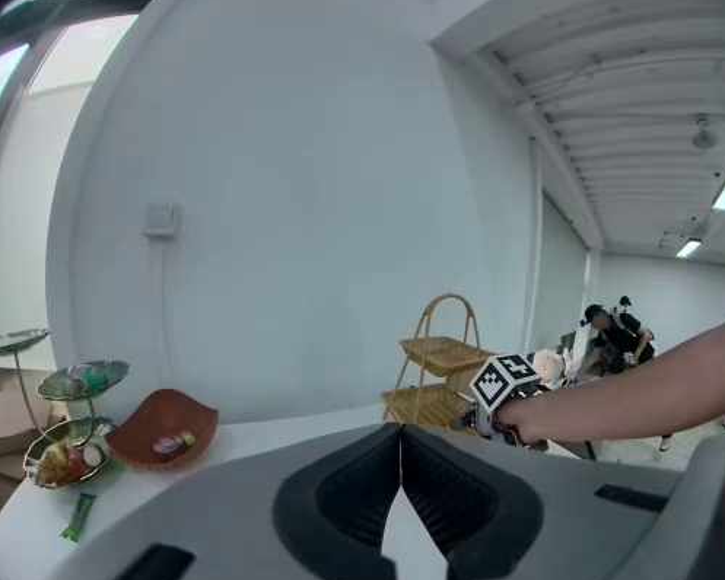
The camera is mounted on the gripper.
(1) The point at (337,222) closer than the point at (196,277)? Reply YES or NO.
Solution: NO
(2) How long would a straight line from the point at (455,233) to the point at (337,222) be, in mm?
Solution: 542 millimeters
(3) Depth to the point at (374,228), please. Measure in mm.
Solution: 738 millimeters
(4) Is the point at (219,152) at less than 1000 millimeters from the camera? Reply YES or NO.
Solution: YES
(5) distance camera the point at (455,233)
Measure in mm.
Solution: 917 millimeters
(6) What is the direct line distance between the point at (219,152) and the point at (237,271), in mm?
Solution: 331 millimeters
(7) The point at (196,277) to the point at (374,228), how far, in mm?
Solution: 543 millimeters
